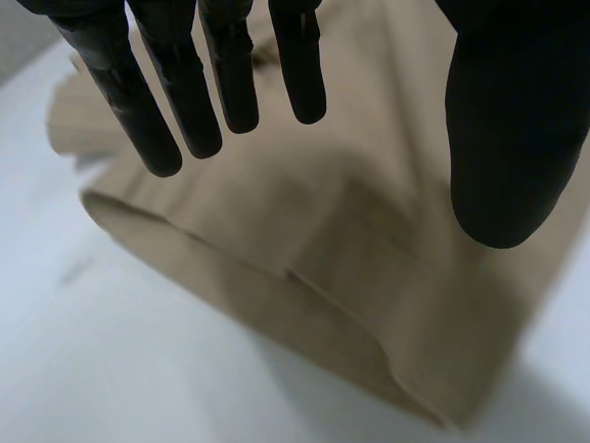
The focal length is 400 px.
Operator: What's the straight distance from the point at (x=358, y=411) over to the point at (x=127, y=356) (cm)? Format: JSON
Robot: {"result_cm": 12.4}
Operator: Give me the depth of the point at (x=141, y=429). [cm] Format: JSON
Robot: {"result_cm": 18.5}
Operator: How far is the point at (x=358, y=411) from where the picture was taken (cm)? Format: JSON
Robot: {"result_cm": 16.6}
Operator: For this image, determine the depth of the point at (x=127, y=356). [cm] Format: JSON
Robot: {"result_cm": 21.1}
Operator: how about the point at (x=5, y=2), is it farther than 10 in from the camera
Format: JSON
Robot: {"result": true}
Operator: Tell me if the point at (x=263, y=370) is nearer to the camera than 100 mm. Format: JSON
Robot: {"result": false}
